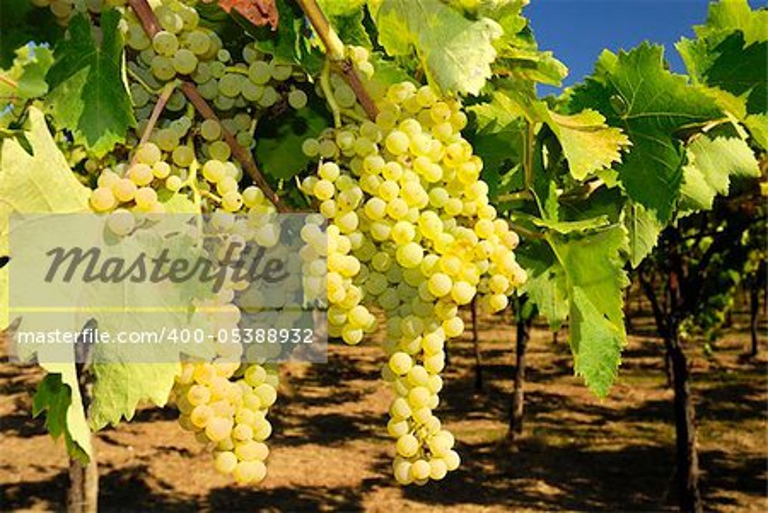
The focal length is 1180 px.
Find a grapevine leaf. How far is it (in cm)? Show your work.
Position in the image: (113, 311)
Endpoints: (38, 222), (171, 386)
Size in the image = sqrt((171 - 38)^2 + (386 - 222)^2) = 211 px
Actual size ≈ 12.6 cm
Distance = focal length * actual size / size in the image = 1180 * 12.6 / 211 = 70.5 cm
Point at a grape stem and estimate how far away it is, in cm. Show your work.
Position in the image: (156, 113)
Endpoints: (132, 164), (174, 80)
Size in the image = sqrt((174 - 132)^2 + (164 - 80)^2) = 94 px
Actual size ≈ 5.9 cm
Distance = focal length * actual size / size in the image = 1180 * 5.9 / 94 = 74.1 cm
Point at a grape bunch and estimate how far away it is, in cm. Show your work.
Position in the image: (412, 253)
Endpoints: (398, 86), (425, 481)
Size in the image = sqrt((425 - 398)^2 + (481 - 86)^2) = 396 px
Actual size ≈ 26.5 cm
Distance = focal length * actual size / size in the image = 1180 * 26.5 / 396 = 79.0 cm
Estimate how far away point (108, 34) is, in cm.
73.3
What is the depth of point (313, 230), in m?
0.755
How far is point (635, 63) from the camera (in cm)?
100.8
